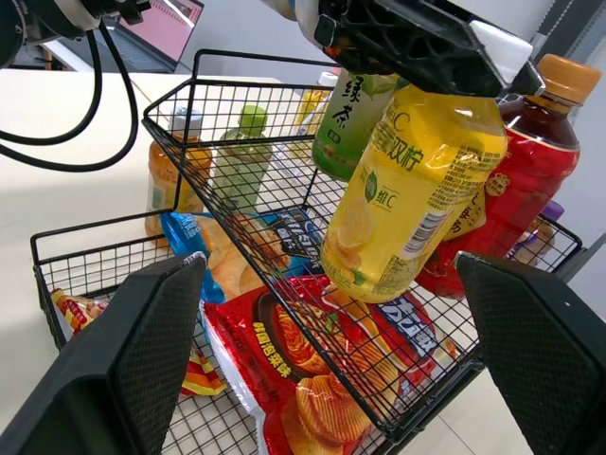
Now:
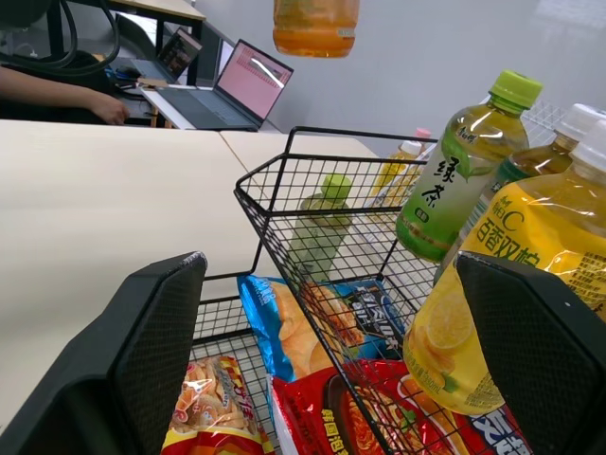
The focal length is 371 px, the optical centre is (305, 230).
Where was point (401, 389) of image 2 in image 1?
[327, 297]
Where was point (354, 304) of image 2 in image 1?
[279, 230]
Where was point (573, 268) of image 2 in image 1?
[450, 161]
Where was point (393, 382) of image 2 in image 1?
[320, 293]
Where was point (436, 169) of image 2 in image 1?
[343, 90]
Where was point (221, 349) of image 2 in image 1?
hidden
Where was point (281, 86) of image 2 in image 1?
[191, 25]
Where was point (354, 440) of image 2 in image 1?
[285, 344]
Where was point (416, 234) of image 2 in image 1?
[330, 156]
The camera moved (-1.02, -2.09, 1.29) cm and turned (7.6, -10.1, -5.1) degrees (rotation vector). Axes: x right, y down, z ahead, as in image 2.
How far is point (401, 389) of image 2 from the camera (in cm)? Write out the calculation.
In image 1: (327, 297)
Lens distortion: small
Corrected for the turn = (327, 297) rotated by (-7.6, 10.1, 5.1) degrees = (387, 357)
Parallax in y = 357 - 389 = -32 px
Pixels from centre = 357 - 230 = 127 px
Depth = (focal length * move down - pixels from centre * move ahead) / parallax = (371 * (-2.09) - 127 * 1.29) / (-32) = (-775.39 - 163.83) / (-32) = -939.22 / (-32) = 29.4 cm
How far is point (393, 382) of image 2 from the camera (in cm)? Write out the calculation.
In image 1: (320, 293)
Lens distortion: small
Corrected for the turn = (320, 293) rotated by (-7.6, 10.1, 5.1) degrees = (380, 351)
Parallax in y = 351 - 382 = -31 px
Pixels from centre = 351 - 230 = 121 px
Depth = (focal length * move down - pixels from centre * move ahead) / parallax = (371 * (-2.09) - 121 * 1.29) / (-31) = (-775.39 - 156.09) / (-31) = -931.48 / (-31) = 30.0 cm
